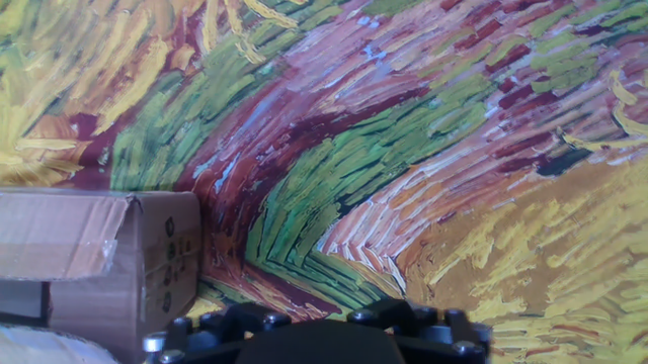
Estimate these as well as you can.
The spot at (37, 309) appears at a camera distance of 32.0 centimeters.
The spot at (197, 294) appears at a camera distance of 42.4 centimeters.
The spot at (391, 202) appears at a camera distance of 42.5 centimeters.
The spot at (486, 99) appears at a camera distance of 42.6 centimeters.
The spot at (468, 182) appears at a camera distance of 42.5 centimeters.
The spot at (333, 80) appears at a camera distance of 42.5 centimeters.
